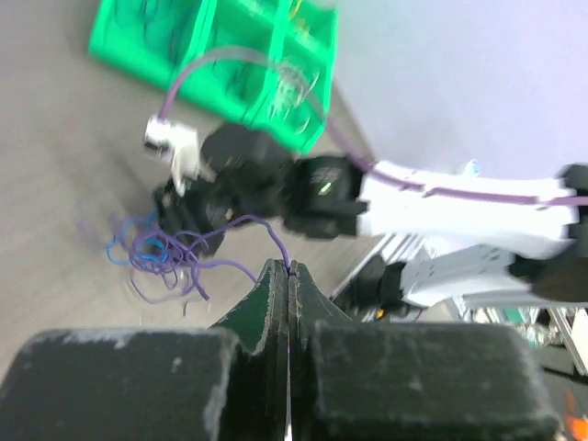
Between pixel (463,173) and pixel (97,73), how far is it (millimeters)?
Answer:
600mm
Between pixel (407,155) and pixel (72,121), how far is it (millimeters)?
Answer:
643mm
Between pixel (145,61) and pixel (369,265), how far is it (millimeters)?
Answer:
524mm
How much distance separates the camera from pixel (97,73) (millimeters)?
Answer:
487mm
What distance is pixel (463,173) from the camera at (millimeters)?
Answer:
639mm
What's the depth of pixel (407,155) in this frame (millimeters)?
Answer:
809mm
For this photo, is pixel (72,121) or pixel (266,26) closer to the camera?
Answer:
pixel (72,121)
